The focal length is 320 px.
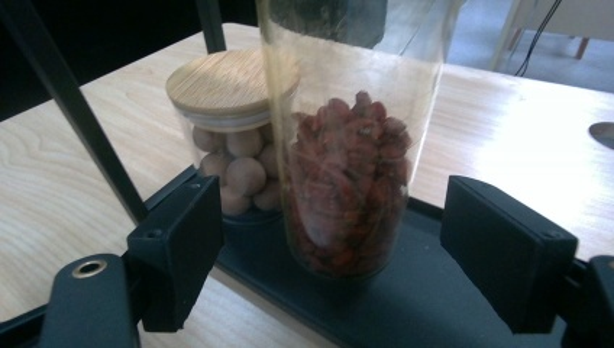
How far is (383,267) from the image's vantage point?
16.7 cm

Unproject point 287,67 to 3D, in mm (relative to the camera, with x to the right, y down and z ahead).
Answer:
(-6, -34, 101)

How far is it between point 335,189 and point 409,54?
5.5 centimetres

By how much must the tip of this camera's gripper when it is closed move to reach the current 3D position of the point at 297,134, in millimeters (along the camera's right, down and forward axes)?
(-12, -21, 3)

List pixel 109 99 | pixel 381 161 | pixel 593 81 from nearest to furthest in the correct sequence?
pixel 381 161 → pixel 109 99 → pixel 593 81

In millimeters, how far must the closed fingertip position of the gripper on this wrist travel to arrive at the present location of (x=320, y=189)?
14

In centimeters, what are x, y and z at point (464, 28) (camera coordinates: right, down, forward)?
(105.3, -97.5, 209.9)

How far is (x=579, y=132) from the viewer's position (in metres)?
0.273

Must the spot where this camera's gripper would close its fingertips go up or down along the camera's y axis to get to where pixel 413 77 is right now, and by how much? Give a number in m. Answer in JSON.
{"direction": "up", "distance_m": 0.037}

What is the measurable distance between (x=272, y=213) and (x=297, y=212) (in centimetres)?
4.6

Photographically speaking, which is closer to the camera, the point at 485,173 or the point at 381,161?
the point at 381,161

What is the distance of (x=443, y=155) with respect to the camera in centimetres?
25.8

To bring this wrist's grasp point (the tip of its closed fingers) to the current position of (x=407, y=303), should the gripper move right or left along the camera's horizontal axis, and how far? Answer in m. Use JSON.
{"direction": "right", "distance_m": 0.041}

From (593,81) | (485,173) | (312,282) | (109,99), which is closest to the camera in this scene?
(312,282)

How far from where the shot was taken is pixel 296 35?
0.300 ft

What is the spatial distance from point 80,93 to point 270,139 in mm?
83

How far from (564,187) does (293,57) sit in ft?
0.776

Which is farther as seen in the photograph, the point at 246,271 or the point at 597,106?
the point at 597,106

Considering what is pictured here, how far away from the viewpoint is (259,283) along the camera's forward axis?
165 mm

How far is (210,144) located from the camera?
15.1 cm

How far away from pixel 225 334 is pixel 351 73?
139 mm

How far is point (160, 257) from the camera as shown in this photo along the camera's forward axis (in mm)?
64

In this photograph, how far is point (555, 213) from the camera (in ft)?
0.693

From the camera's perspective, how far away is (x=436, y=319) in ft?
0.498

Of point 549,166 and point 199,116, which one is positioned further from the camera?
point 549,166

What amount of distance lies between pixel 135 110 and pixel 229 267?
0.223m

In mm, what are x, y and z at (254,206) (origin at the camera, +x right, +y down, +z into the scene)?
(-30, 19, 180)
